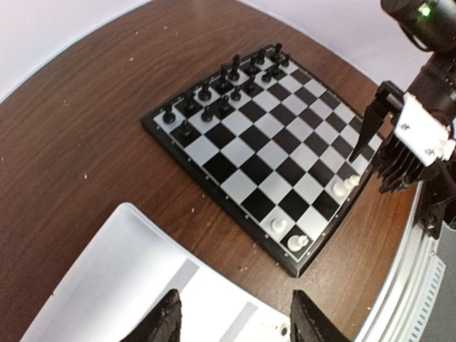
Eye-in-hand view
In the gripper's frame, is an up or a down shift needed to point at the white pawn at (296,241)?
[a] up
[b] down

[b] down

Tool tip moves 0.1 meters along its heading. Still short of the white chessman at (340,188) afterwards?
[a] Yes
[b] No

[a] Yes

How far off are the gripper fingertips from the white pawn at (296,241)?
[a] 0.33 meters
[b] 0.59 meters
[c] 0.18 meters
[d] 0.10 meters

[c] 0.18 meters

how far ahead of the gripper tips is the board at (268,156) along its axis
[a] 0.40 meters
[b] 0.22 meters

[b] 0.22 meters

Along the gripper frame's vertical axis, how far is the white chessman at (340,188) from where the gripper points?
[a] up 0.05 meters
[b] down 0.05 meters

[b] down 0.05 meters

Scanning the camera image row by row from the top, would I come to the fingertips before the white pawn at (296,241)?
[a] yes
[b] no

[b] no

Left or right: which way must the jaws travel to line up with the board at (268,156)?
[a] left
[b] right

[b] right

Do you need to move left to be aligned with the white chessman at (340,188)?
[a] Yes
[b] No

[b] No

